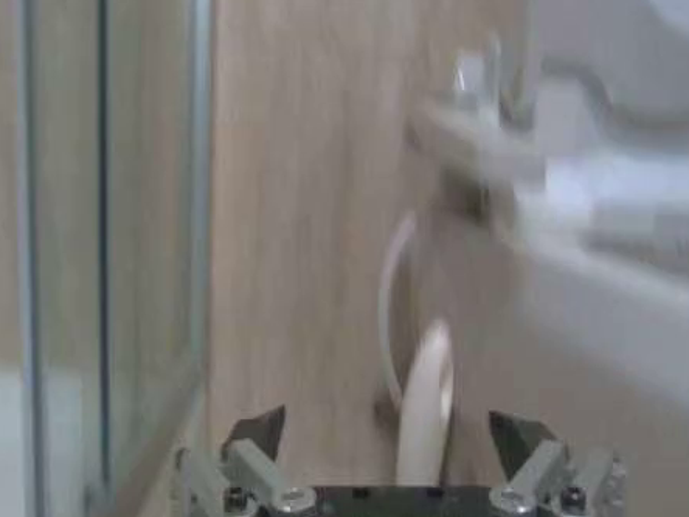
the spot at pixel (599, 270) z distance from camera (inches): 16.4
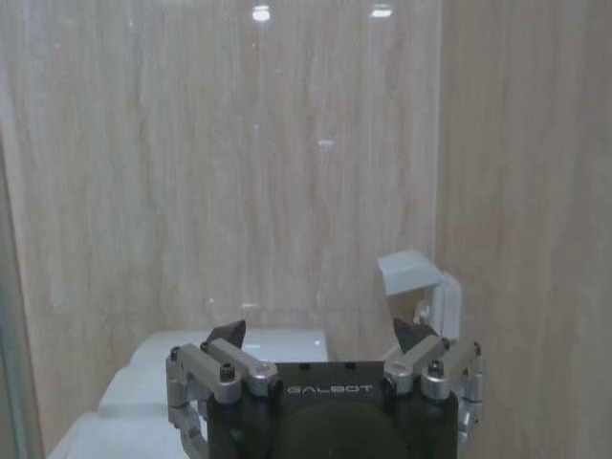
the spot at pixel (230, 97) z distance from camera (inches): 29.2
